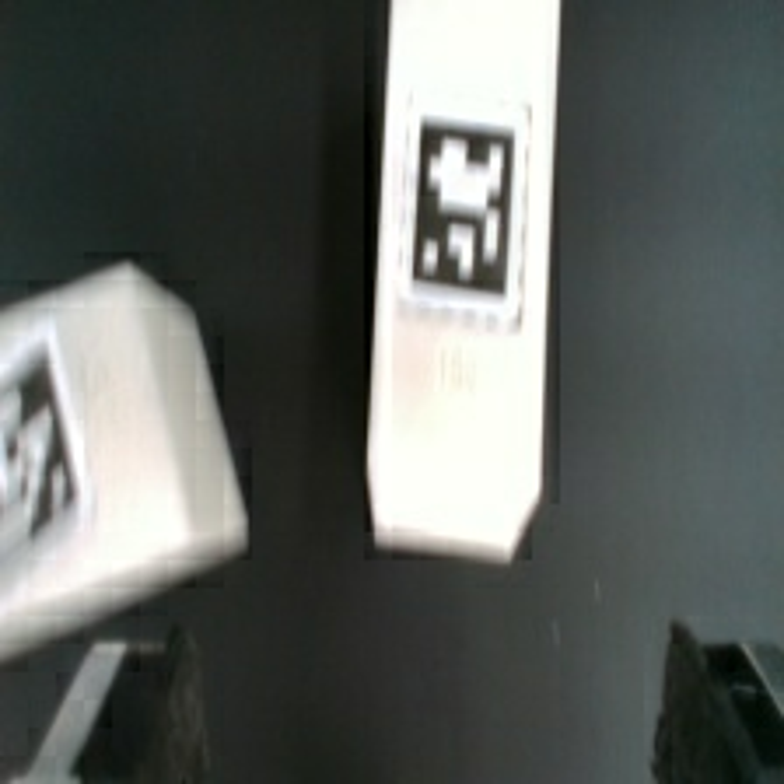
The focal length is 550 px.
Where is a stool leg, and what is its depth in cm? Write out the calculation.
Pixel: (467, 299)
Edges: (375, 278), (546, 282)
Apparent size = √((546 - 375)² + (282 - 278)²) = 171 px
Real size ≈ 3.6 cm
Distance = focal length · real size / apparent size = 550 · 3.6 / 171 = 11.6 cm
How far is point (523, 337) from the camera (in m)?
0.115
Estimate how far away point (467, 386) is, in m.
0.115
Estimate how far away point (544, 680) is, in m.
0.145
